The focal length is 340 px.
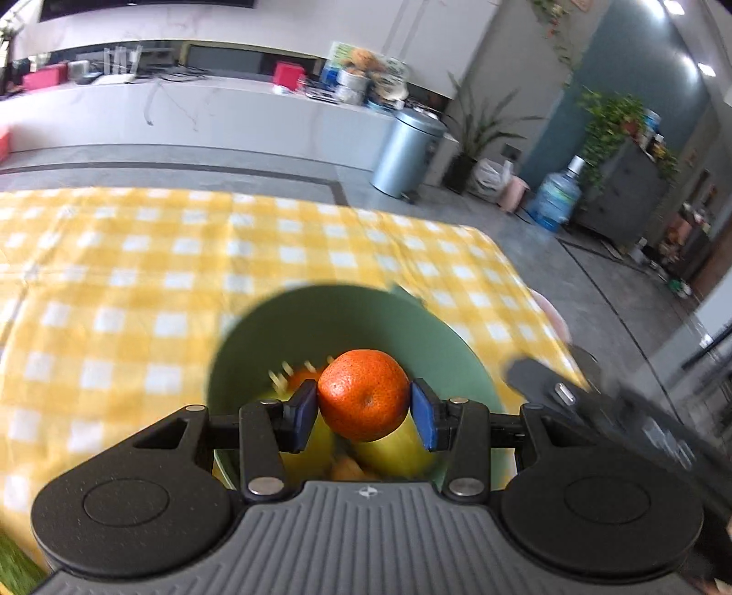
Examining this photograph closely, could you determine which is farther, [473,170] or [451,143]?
[473,170]

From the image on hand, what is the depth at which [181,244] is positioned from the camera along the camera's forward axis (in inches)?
13.02

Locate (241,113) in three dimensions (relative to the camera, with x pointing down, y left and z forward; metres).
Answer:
(-0.844, 0.555, 1.255)

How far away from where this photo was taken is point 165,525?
43 millimetres

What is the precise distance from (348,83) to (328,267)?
1.44 m

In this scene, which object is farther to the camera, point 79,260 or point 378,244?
point 378,244

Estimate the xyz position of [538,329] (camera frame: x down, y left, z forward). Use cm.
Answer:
(3.5, -24.7, 44.8)

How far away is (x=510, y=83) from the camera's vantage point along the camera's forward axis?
5.339ft

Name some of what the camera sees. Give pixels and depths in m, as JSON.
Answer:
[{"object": "green bowl", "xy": [330, 321], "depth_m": 0.260}, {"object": "grey bin", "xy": [405, 156], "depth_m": 1.391}, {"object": "orange mandarin", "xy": [363, 395], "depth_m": 0.130}]

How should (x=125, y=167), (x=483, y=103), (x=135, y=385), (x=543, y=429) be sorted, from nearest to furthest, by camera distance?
(x=543, y=429) < (x=135, y=385) < (x=125, y=167) < (x=483, y=103)

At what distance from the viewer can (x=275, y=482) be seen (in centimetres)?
6.2

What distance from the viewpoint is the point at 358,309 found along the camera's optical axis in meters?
0.27

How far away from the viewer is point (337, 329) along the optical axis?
0.27 meters

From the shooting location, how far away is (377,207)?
142.3 centimetres

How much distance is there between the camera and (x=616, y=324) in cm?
154.9

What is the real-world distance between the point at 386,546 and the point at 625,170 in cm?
291.1

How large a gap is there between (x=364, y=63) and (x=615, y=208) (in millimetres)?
2266

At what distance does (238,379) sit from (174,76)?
1.66 meters
